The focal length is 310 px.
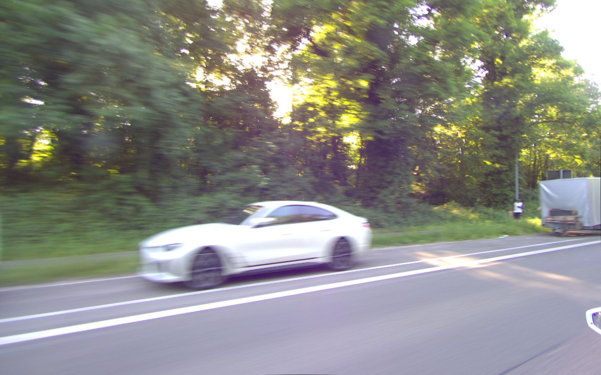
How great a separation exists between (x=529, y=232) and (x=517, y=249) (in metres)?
5.50

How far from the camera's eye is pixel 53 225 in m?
9.64

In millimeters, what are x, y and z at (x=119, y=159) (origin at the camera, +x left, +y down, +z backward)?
(7493, -1205, -12575)

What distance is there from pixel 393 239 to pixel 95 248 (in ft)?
31.4

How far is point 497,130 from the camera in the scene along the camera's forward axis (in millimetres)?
21225

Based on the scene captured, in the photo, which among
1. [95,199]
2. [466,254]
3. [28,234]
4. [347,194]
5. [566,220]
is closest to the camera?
[466,254]

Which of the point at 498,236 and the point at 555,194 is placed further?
the point at 555,194

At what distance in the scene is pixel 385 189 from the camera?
17035 mm

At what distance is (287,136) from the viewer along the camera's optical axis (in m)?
20.1

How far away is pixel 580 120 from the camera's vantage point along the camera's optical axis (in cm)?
2072

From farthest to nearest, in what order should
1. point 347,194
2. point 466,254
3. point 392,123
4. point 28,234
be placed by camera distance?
point 347,194, point 392,123, point 28,234, point 466,254

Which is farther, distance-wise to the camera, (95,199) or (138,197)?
(138,197)

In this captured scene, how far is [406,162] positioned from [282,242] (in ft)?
47.2

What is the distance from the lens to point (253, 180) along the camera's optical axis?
1331 centimetres

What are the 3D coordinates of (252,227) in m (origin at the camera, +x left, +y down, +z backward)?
(0.94, 0.67, -5.71)

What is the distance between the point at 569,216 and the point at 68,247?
61.5 ft

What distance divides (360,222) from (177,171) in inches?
370

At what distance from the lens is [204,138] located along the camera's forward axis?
14570 millimetres

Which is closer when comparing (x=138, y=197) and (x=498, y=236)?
(x=138, y=197)

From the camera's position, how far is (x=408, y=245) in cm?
977

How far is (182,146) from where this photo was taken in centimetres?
1300

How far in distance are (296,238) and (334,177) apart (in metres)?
16.8

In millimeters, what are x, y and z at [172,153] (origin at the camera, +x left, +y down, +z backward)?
(5399, -1456, -12773)
